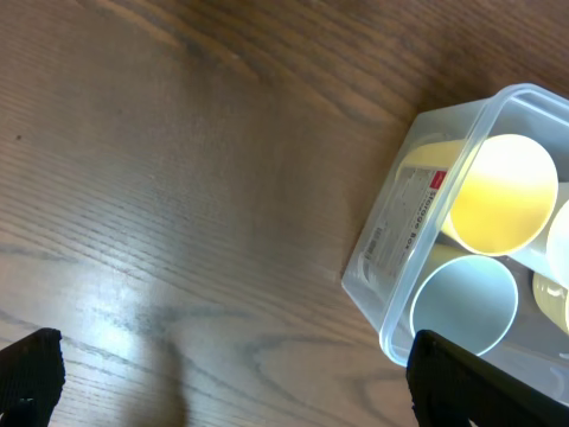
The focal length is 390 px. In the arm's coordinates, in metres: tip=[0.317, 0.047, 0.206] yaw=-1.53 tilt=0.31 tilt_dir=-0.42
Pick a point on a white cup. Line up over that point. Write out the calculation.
White cup: at (566, 254)
Spot straight below the gripper: (190, 208)
Error right in the picture ≈ 0.242 m
Error up in the picture ≈ -0.019 m
Picture right, in the arm's axes = (cos(yaw), sin(yaw)) = (cos(-1.53), sin(-1.53)) = (0.041, -0.999)
Picture up, in the arm's axes = (-sin(yaw), cos(yaw)) = (0.999, 0.041)
Move = error right · picture right + error up · picture up = 0.242 · (0.041, -0.999) + (-0.019) · (0.999, 0.041) = (-0.009, -0.243) m
Goal = tip + move = (0.317, 0.047) + (-0.009, -0.243) = (0.308, -0.196) m
Length of the move = √((-0.009)² + (-0.243)²) = 0.243 m
Already lined up (within 0.02 m)? 0.243 ≥ 0.02, so no
